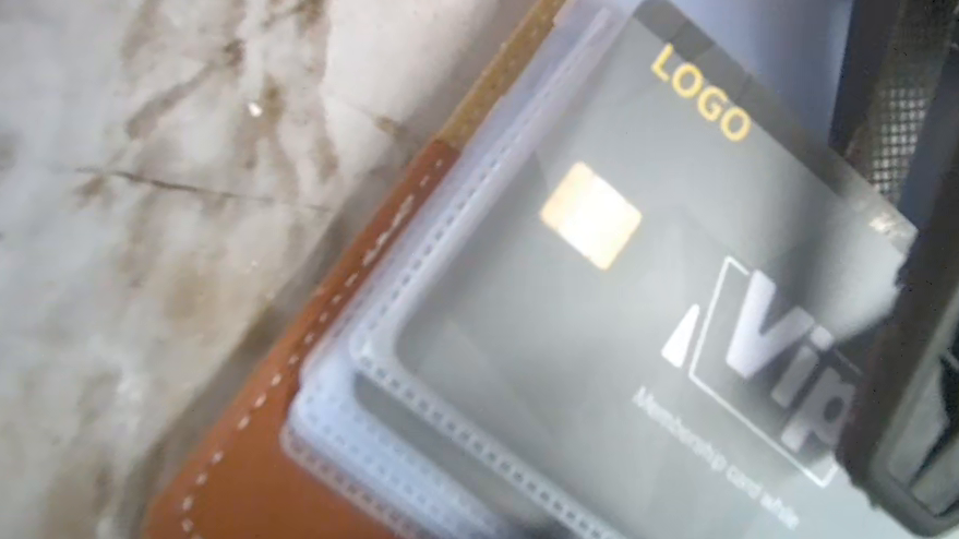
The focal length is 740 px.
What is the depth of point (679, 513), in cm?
9.5
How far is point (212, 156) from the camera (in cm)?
10.0
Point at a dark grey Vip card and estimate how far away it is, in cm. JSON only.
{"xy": [636, 330], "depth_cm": 9.4}
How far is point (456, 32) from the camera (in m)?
0.117
